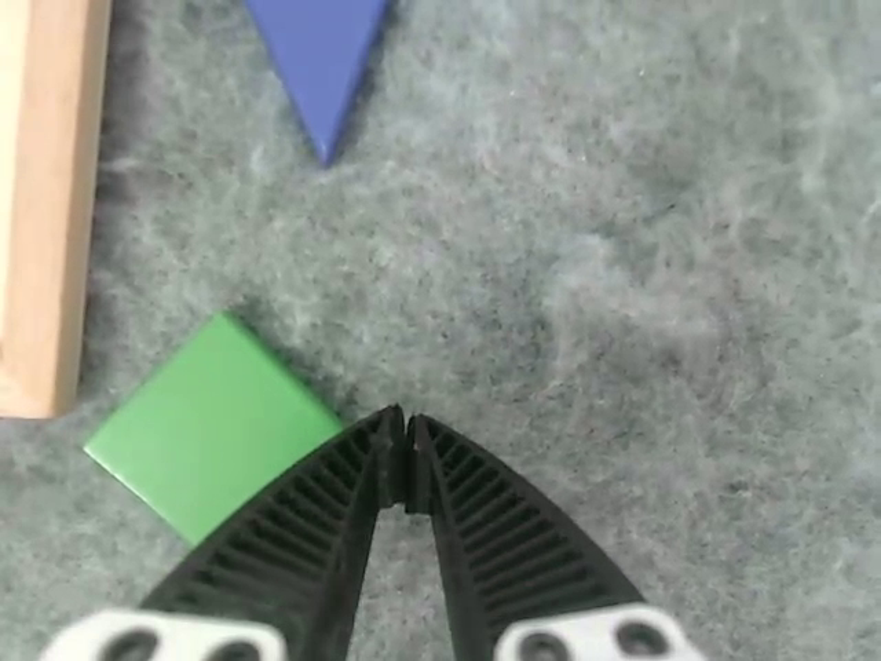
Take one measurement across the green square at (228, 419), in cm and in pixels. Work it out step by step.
True size ≈ 3.4 cm
Edges: (144, 501), (284, 366)
Size in pixels = √((284 - 144)² + (501 - 366)²) = 194 px
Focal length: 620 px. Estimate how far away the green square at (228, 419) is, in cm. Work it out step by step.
Distance = focal length · true size / size in pixels = 620 · 3.4 / 194 = 10.9 cm
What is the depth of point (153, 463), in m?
0.113
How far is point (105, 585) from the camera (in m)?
0.126
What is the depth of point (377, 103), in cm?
12.5
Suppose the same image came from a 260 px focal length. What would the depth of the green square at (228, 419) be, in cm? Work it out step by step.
Distance = focal length · true size / size in pixels = 260 · 3.4 / 194 = 4.6 cm
